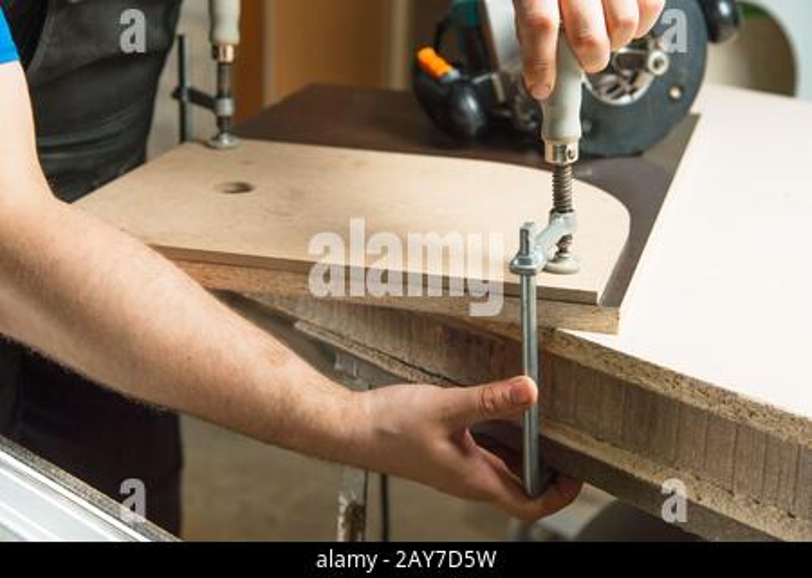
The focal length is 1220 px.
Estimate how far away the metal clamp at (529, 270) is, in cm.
77.1
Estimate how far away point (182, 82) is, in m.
1.165
